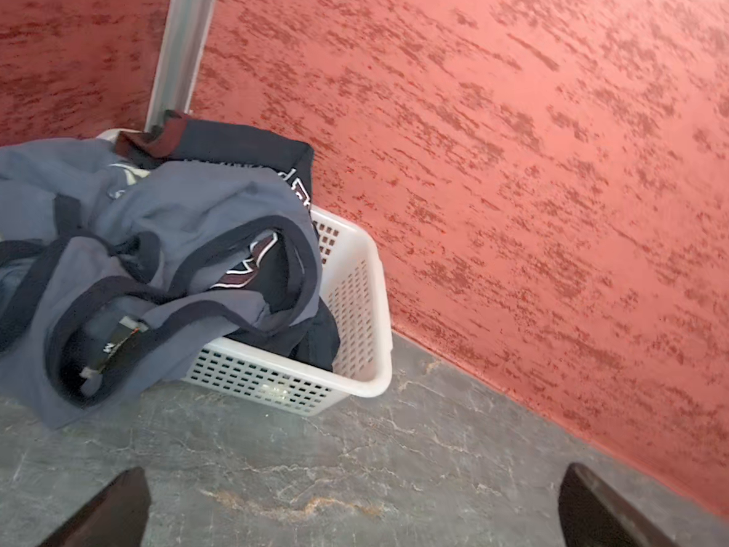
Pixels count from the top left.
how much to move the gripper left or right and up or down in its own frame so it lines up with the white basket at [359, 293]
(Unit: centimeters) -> It's 1.4 cm right and 18.4 cm down in the gripper's frame.
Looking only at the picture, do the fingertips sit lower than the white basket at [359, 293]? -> Yes.
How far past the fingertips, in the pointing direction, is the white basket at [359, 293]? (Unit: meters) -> About 0.374 m along the axis.
